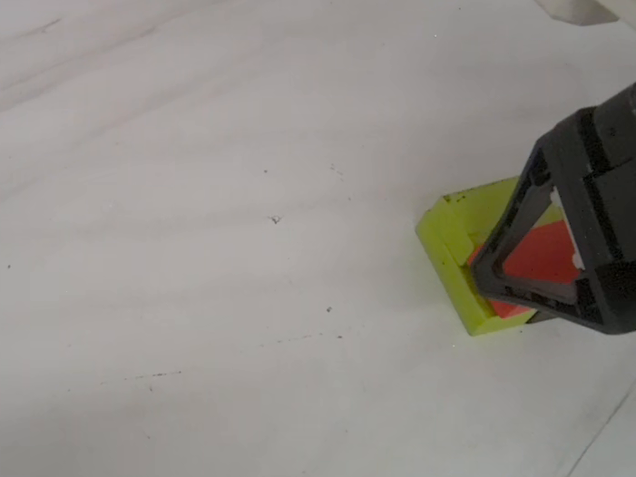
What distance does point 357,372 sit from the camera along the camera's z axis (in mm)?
274

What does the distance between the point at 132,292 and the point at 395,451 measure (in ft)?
0.428

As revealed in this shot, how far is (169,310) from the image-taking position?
0.266m

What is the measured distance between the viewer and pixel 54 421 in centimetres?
22.4

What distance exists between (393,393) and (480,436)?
0.039 metres

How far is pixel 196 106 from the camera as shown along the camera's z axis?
344 mm

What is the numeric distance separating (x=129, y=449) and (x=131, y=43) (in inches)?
9.17

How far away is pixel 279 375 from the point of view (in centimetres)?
26.3

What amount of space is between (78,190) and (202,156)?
0.223 ft

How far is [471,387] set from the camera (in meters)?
0.285

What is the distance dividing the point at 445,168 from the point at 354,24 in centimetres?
11.9

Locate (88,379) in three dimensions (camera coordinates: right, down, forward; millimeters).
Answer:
(-96, 55, 237)

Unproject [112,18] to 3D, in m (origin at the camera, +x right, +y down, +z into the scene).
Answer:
(-0.127, -0.125, 0.370)

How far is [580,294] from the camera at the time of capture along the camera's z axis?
0.746 feet

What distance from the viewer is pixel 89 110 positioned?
1.060 ft

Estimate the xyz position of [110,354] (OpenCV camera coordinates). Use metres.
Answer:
(-0.089, 0.046, 0.247)

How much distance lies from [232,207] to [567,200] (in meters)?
0.152

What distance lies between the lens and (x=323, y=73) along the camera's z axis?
385mm
